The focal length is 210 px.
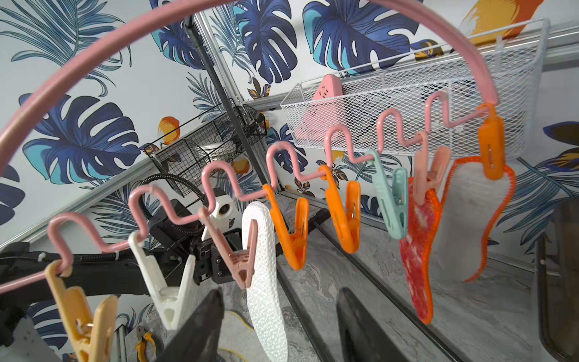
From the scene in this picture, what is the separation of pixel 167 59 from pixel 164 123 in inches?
7.35

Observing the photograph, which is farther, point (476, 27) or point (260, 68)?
point (260, 68)

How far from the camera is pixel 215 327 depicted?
83 mm

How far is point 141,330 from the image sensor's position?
626 millimetres

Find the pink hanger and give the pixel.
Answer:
(486, 76)

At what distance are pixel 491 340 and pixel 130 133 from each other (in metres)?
0.942

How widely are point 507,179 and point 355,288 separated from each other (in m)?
0.405

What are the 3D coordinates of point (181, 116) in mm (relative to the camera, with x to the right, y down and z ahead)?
(-370, -205, 710)

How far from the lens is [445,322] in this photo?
1.358ft

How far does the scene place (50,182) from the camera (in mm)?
523

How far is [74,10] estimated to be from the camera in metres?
0.505

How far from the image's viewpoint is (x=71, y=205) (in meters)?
0.545

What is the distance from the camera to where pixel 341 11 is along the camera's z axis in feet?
1.368

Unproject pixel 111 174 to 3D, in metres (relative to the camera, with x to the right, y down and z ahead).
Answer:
(-0.526, -0.017, 0.605)

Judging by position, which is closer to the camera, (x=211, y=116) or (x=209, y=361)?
(x=209, y=361)

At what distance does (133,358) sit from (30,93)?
69.0 centimetres

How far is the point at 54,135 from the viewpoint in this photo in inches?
20.25

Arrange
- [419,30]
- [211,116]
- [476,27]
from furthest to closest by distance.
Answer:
1. [211,116]
2. [419,30]
3. [476,27]
